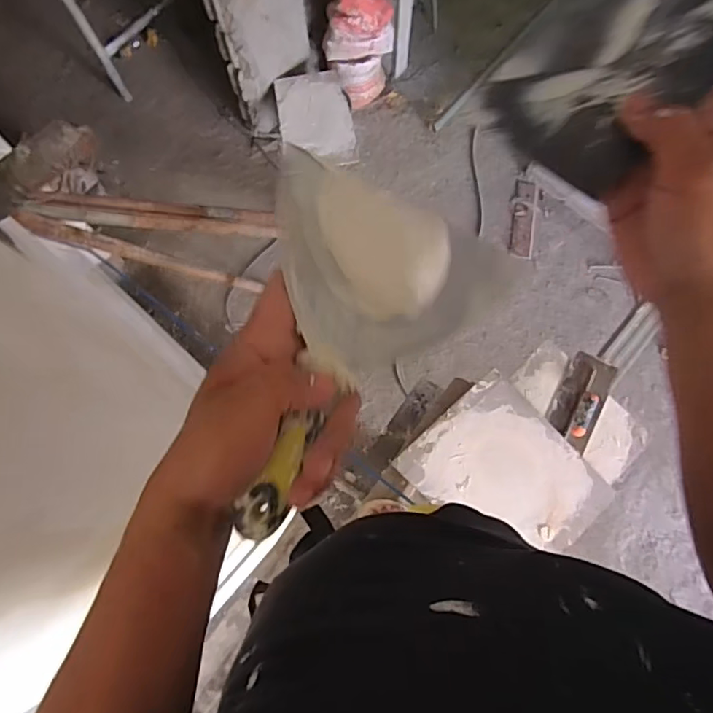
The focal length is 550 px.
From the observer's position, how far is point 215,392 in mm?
279

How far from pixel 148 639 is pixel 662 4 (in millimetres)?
460

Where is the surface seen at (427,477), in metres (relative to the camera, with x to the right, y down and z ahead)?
(0.187, 0.319, 1.446)

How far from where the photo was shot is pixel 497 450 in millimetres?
1462

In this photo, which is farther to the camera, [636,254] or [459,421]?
[459,421]

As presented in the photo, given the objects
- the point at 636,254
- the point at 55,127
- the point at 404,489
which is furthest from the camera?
the point at 404,489

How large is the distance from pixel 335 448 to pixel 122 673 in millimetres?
178

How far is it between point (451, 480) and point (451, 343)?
1.512 m

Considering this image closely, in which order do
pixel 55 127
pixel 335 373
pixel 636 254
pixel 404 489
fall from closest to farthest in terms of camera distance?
pixel 335 373 → pixel 636 254 → pixel 55 127 → pixel 404 489

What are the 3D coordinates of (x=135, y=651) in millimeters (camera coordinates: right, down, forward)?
(-126, 168, 313)

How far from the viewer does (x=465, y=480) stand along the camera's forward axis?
1.450 m

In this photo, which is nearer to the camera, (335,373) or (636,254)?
(335,373)

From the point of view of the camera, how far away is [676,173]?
0.296 metres

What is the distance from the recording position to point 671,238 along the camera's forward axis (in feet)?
1.003

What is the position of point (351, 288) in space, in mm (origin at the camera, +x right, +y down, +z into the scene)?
(-3, -36, 291)

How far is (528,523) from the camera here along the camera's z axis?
1.416 m

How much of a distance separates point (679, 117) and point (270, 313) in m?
0.239

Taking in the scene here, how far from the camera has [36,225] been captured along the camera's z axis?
149.4 centimetres

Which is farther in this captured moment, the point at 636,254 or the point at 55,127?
the point at 55,127

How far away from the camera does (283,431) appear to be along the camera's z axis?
291 millimetres

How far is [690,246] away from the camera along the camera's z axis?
299 mm

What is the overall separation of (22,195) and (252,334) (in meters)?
0.490
